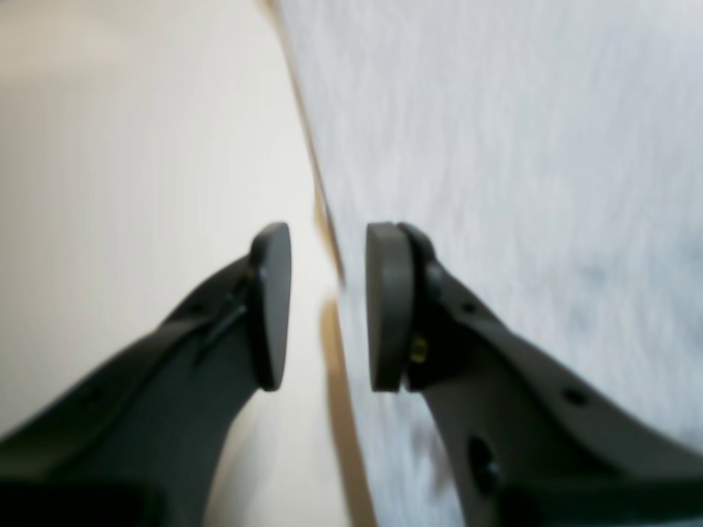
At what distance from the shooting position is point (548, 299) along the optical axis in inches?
7.91

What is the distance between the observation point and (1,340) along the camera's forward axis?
0.271 metres

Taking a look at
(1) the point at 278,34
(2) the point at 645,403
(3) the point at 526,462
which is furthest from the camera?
(1) the point at 278,34

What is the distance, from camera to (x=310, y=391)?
0.220 meters

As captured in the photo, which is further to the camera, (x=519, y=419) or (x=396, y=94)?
(x=396, y=94)

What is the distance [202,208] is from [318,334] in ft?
0.378

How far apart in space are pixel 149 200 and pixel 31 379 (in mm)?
145

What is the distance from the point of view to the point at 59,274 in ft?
0.894

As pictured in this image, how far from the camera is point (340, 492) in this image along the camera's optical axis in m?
0.207

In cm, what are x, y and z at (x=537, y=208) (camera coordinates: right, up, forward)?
(9.6, 2.8, 21.0)

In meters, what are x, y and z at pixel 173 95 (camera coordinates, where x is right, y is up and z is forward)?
(-0.129, 0.121, 0.283)

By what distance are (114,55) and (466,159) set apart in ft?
0.928

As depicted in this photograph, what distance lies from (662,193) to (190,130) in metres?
0.279

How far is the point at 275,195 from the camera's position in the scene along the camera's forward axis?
0.815ft

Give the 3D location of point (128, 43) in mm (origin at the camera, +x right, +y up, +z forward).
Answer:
(-174, 172, 304)

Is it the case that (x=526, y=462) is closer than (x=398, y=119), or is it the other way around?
(x=526, y=462)

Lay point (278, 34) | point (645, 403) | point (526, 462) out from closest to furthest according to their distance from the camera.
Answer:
point (526, 462)
point (645, 403)
point (278, 34)

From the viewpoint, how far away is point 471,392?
7.8 cm

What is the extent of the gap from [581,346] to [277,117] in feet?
0.715

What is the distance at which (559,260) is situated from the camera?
0.666ft

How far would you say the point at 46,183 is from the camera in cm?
29.4

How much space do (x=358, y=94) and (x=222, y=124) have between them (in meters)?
0.094

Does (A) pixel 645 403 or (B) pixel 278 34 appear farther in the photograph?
(B) pixel 278 34
